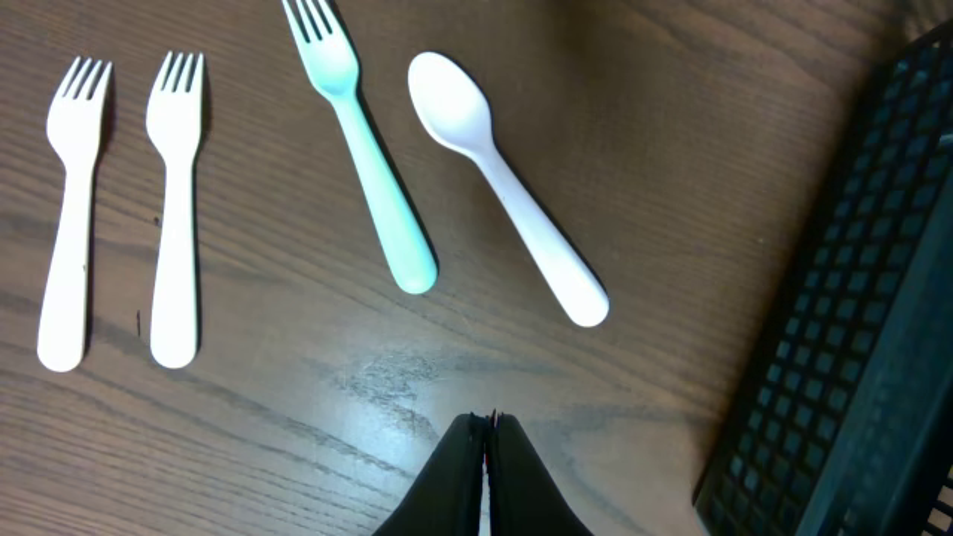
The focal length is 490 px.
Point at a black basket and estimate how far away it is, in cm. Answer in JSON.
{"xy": [831, 460], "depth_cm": 17.9}
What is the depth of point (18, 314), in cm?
24.8
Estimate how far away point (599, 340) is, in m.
0.25
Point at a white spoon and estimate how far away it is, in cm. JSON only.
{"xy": [451, 104], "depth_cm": 24.5}
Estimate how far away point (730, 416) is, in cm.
25.7
